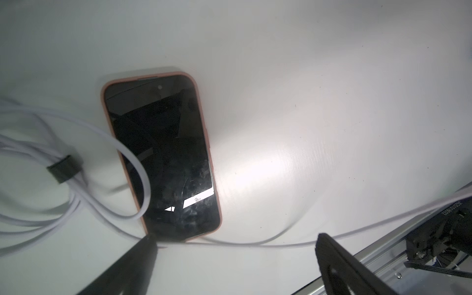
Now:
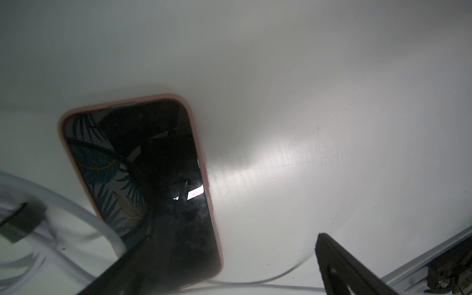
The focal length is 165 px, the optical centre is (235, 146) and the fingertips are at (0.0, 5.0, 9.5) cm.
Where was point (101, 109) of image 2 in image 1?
[133, 81]
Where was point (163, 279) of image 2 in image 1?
[171, 232]
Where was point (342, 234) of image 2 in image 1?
[324, 201]
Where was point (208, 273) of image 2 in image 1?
[209, 228]
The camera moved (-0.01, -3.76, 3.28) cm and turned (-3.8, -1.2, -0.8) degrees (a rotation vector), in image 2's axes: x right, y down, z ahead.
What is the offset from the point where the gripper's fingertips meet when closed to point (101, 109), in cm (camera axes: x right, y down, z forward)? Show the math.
Same point in image 1: (133, 81)
Lens distortion: small, but non-square pixels can throw off triangulation
Depth: about 9.4 cm
Right of the camera = (x - centre x) * depth / focal length = (101 - 235) * 9.4 / 165 = -7.6 cm
Down from the camera = (y - centre y) * depth / focal length = (109 - 146) * 9.4 / 165 = -2.1 cm
From the fingertips = (right, down, depth) - fingertips = (-7.6, -2.1, 9.4) - (0.0, 5.0, 9.5) = (-7.6, -7.1, -0.1) cm
If I closed now, would that point be between the fingertips? no
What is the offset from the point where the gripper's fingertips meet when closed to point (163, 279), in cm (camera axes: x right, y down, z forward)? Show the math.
Same point in image 1: (171, 232)
Lens distortion: small
Without the rotation = (171, 232) rotated by (3.8, 1.2, 0.8) degrees = (176, 217)
Disparity in y = 217 - 279 = -62 px
Pixels from centre = 217 - 146 = 71 px
Depth = (focal length * move down - pixels from centre * move ahead) / disparity = (165 * (-3.76) - 71 * 3.28) / (-62) = (-620.4 - 232.88) / (-62) = -853.28 / (-62) = 13.8 cm
Right of the camera: about -6.0 cm
Down from the camera: about 10.4 cm
From the fingertips = (right, down, depth) - fingertips = (-6.0, 10.4, 13.8) - (0.0, 5.0, 9.5) = (-6.0, 5.4, 4.3) cm
If I closed now, would that point be between the fingertips? no
